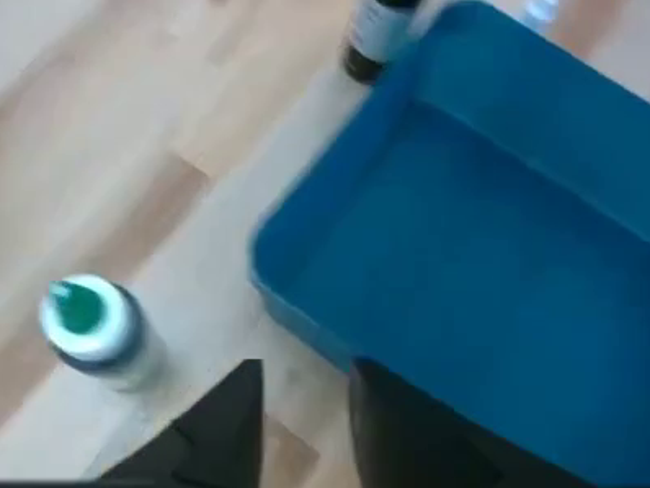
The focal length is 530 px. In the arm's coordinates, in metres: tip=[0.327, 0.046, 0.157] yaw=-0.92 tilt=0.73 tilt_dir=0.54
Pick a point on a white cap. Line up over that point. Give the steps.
White cap: at (89, 322)
Where the gripper would land: (251, 449)
Offset right in the image ≈ -0.061 m
Offset up in the image ≈ 0.030 m
Image right, in the arm's axes = (cos(yaw), sin(yaw)) = (cos(-0.92), sin(-0.92)) = (0.606, -0.796)
Image up, in the arm's axes = (-sin(yaw), cos(yaw)) = (0.796, 0.606)
Move = offset right × image right + offset up × image up = -0.061 × (0.606, -0.796) + 0.030 × (0.796, 0.606) = (-0.013, 0.067) m
New position = tip + move = (0.327, 0.046) + (-0.013, 0.067) = (0.314, 0.113) m
Length of the move = √((-0.013)² + 0.067²) = 0.068 m
Lined up before the move (within 0.02 m)? 0.068 ≥ 0.02, so no
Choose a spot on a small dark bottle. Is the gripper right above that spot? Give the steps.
Small dark bottle: at (365, 41)
Where the gripper would land: (251, 449)
Offset right in the image ≈ 0.057 m
Offset up in the image ≈ 0.213 m
Image right, in the arm's axes = (cos(yaw), sin(yaw)) = (cos(-0.92), sin(-0.92)) = (0.606, -0.796)
Image up, in the arm's axes = (-sin(yaw), cos(yaw)) = (0.796, 0.606)
Move = offset right × image right + offset up × image up = 0.057 × (0.606, -0.796) + 0.213 × (0.796, 0.606) = (0.204, 0.084) m
New position = tip + move = (0.327, 0.046) + (0.204, 0.084) = (0.531, 0.130) m
Length of the move = √(0.204² + 0.084²) = 0.221 m
Lined up (within 0.02 m)? 0.221 ≥ 0.02, so no
